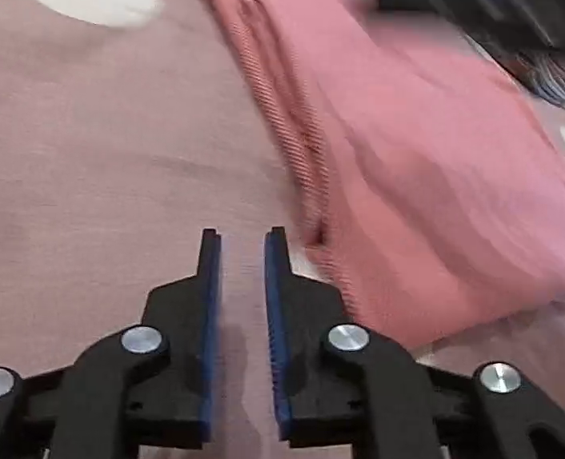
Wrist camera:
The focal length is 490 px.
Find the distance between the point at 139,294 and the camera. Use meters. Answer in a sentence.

Relative to the camera, the point at 139,294 sits at a depth of 0.132 m.

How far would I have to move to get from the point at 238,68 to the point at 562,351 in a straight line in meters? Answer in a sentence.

The point at 562,351 lies at a distance from the point at 238,68 of about 0.242 m.

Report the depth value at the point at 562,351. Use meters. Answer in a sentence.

From where the picture was taken, the point at 562,351 is about 0.252 m away.

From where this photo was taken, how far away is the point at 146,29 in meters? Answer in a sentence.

The range from the camera to the point at 146,29 is 0.193 m.

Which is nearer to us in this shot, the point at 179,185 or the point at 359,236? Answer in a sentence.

Checking the point at 179,185 against the point at 359,236, the one with less depth is the point at 179,185.

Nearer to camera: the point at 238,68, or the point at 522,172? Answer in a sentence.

Out of the point at 238,68 and the point at 522,172, closest to the camera is the point at 238,68.

